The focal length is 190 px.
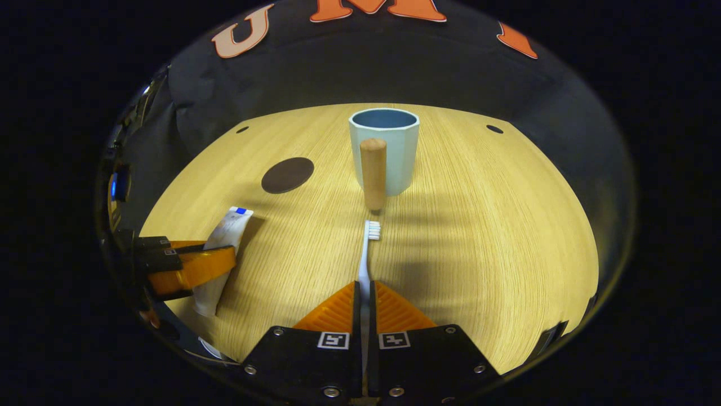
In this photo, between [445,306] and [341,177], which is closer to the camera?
[445,306]

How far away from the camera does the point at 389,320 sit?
0.086 metres

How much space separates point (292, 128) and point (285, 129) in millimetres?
21

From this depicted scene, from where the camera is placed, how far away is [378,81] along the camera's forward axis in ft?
1.435

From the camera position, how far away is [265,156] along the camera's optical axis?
0.333m

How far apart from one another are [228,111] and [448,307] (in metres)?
0.993

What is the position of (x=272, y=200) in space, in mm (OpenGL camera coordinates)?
(-129, 12, -242)

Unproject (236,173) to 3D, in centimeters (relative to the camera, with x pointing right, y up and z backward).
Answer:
(-26.3, 8.2, -30.8)

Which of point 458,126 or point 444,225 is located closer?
point 444,225

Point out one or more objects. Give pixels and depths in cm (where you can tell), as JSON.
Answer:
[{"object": "toothbrush", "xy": [364, 270], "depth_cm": 15.6}, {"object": "cup", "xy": [384, 148]}]

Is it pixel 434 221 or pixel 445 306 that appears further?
pixel 434 221

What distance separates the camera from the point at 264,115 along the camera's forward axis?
1.928ft

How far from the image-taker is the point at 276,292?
15.2 centimetres

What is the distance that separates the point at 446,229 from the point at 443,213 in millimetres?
26

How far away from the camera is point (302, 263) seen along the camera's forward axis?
0.575 feet

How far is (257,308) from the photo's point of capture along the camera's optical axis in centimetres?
13.9

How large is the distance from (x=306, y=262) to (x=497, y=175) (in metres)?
0.324

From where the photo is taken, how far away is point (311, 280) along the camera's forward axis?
16.1cm
